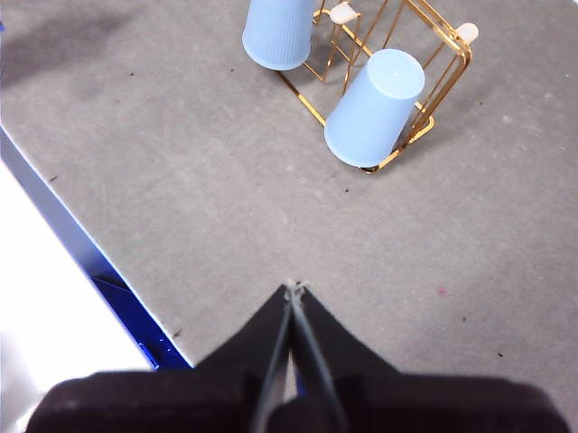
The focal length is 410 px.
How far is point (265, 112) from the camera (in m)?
0.510
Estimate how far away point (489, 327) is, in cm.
45.8
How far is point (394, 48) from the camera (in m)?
0.572
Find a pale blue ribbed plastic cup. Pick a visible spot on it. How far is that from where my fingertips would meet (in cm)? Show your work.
Where the fingertips would meet: pixel (295, 293), depth ≈ 13.4 cm
Pale blue ribbed plastic cup: pixel (364, 126), depth ≈ 40.1 cm
Forward = object depth - fingertip depth = 40.1 - 13.4 = 26.7 cm
Right of the fingertips ≈ 6.7 cm
Down from the fingertips ≈ -11.3 cm
Straight-line distance = sqrt(forward^2 + right^2 + down^2) = sqrt(26.7^2 + 6.7^2 + (-11.3)^2) = 29.8 cm
